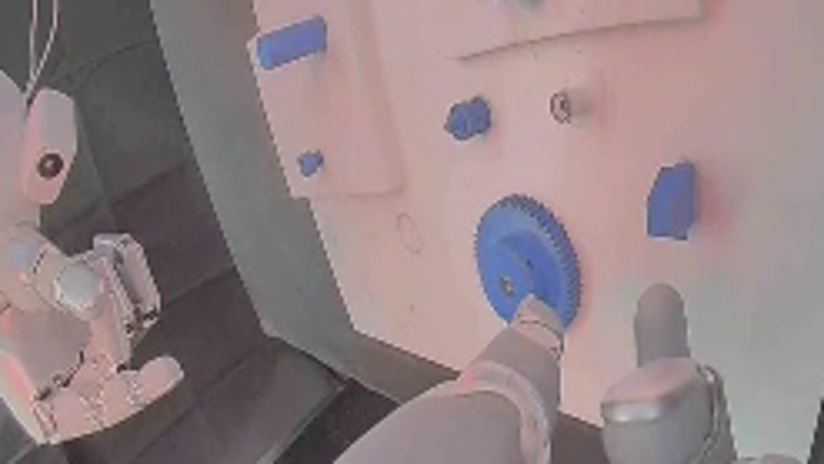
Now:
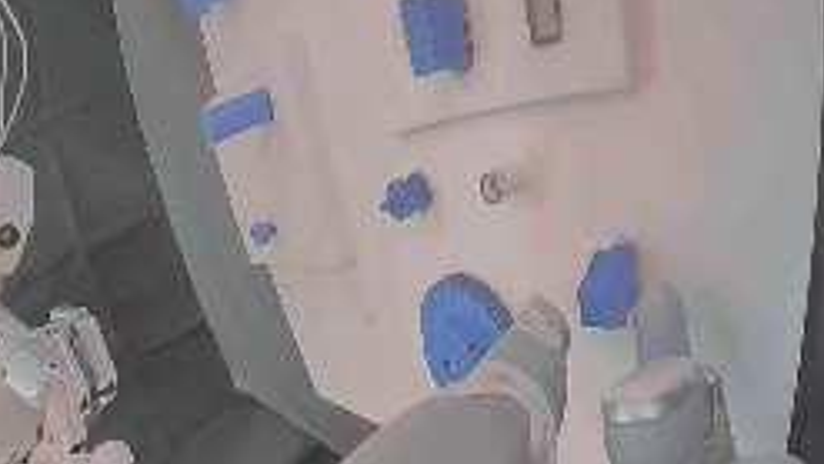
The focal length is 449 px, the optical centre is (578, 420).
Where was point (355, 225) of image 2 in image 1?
[408, 151]
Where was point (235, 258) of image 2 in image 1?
[271, 194]
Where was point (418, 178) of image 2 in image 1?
[480, 102]
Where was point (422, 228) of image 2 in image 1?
[481, 151]
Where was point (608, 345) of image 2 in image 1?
[671, 257]
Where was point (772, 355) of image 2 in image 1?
[822, 274]
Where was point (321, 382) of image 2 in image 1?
[359, 316]
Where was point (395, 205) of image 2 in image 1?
[457, 126]
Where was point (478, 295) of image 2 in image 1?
[537, 215]
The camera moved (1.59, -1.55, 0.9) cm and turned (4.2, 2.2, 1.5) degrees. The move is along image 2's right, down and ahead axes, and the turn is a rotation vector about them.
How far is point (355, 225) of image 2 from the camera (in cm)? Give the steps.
Same point in image 1: (408, 151)
Lens distortion: too large to triangulate
Depth ~ 22.1 cm
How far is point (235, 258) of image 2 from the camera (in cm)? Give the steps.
Same point in image 1: (271, 194)
Lens distortion: too large to triangulate
Depth ~ 36.5 cm
